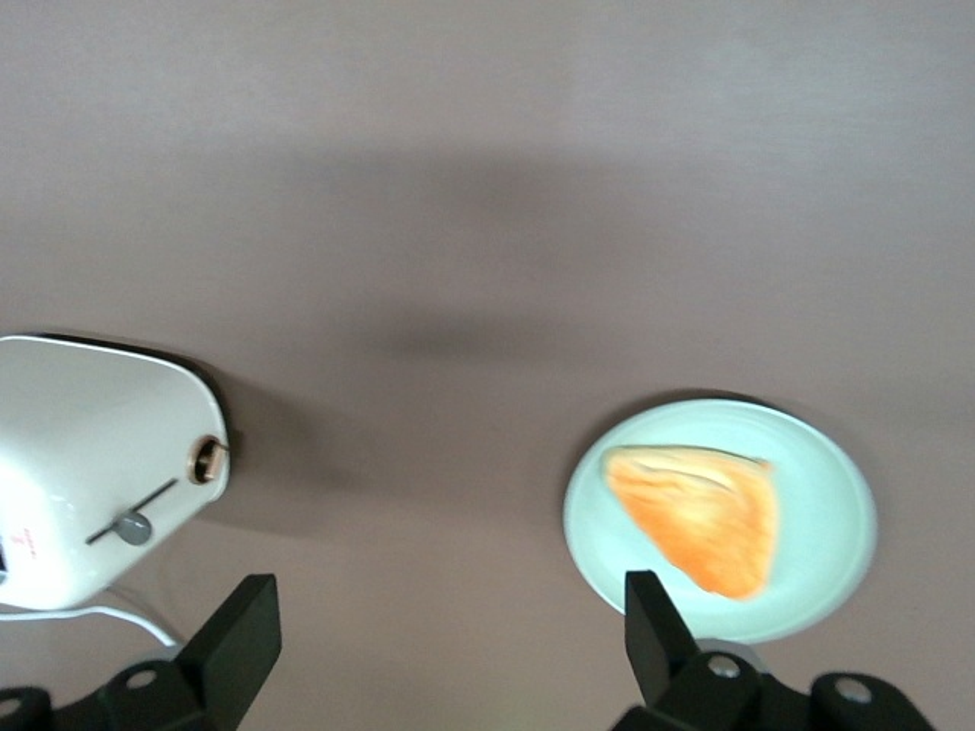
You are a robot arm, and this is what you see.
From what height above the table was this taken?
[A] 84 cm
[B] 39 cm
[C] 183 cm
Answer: B
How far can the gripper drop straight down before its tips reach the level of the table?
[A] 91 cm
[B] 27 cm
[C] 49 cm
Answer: B
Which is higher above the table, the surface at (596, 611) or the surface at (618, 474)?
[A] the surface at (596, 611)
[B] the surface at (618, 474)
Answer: B
